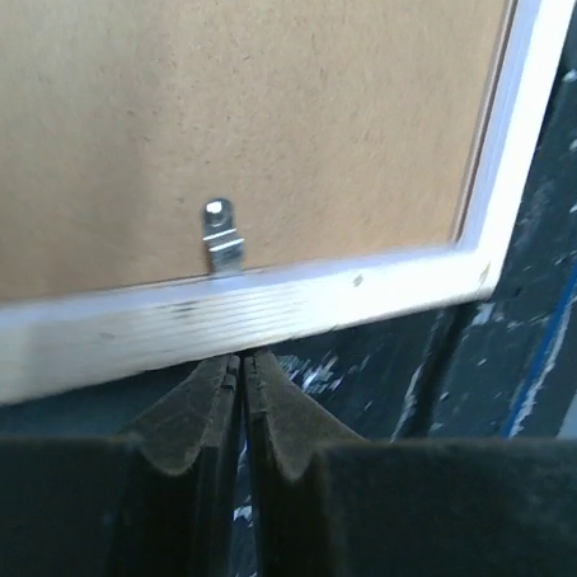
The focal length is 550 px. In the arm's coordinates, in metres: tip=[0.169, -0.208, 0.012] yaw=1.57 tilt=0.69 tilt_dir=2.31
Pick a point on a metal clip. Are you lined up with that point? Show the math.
Metal clip: at (224, 240)
Spot straight below the gripper: (236, 341)
Error right in the picture ~ -0.004 m
Error up in the picture ~ 0.031 m
Picture right, in the arm's axes = (cos(yaw), sin(yaw)) = (cos(1.57), sin(1.57)) = (0.001, 1.000)
Picture up, in the arm's axes = (-sin(yaw), cos(yaw)) = (-1.000, 0.001)
Move = error right * picture right + error up * picture up = -0.004 * (0.001, 1.000) + 0.031 * (-1.000, 0.001) = (-0.031, -0.004) m
Goal = tip + move = (0.169, -0.208) + (-0.031, -0.004) = (0.138, -0.212) m
Distance to move = sqrt((-0.031)**2 + (-0.004)**2) = 0.031 m
Lined up (within 0.02 m)? 0.031 >= 0.02, so no
